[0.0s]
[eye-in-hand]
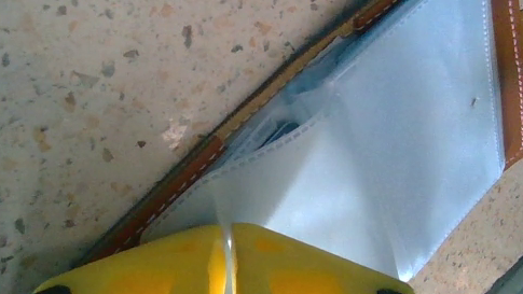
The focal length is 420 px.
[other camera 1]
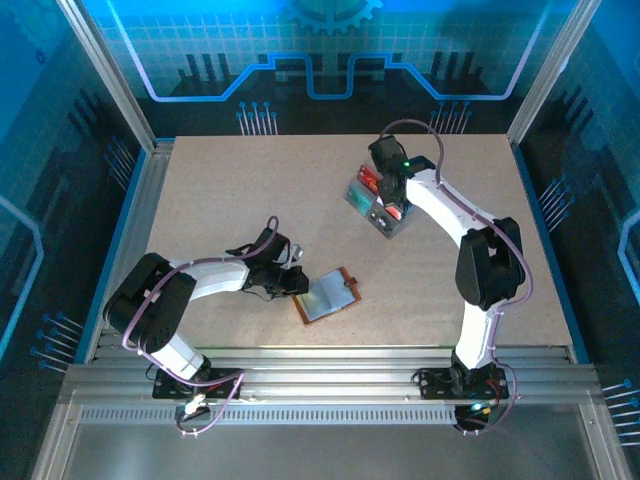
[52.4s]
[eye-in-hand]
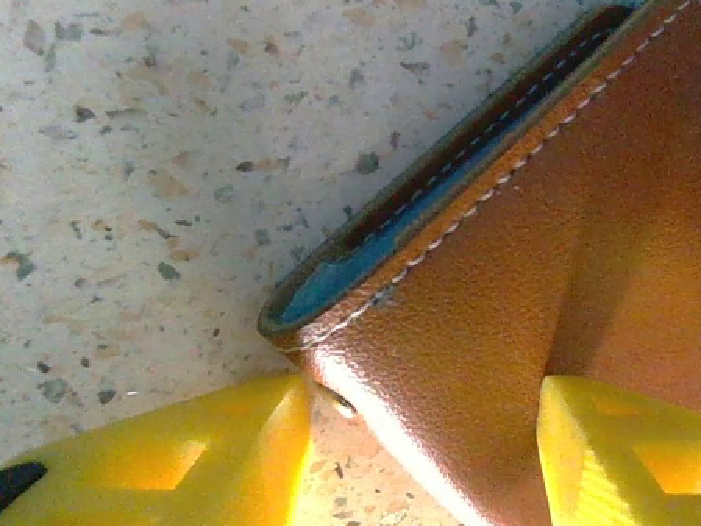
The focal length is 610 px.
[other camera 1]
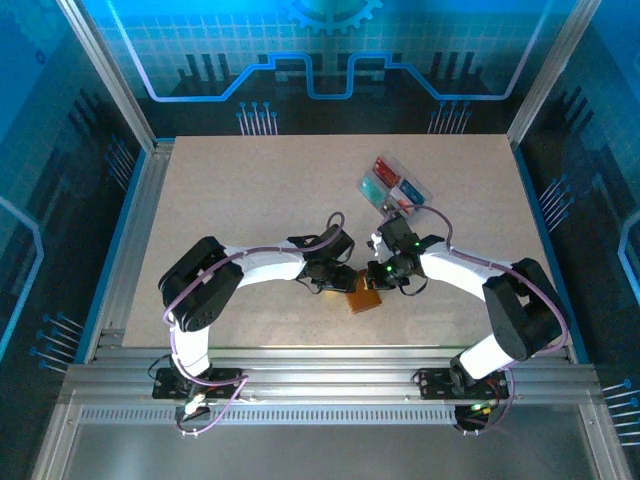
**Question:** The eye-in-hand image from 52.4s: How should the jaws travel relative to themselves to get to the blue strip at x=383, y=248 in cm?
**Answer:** 0.5 left, 3.0 up, 0.2 back

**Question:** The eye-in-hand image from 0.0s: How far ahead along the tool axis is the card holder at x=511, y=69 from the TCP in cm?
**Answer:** 5.6

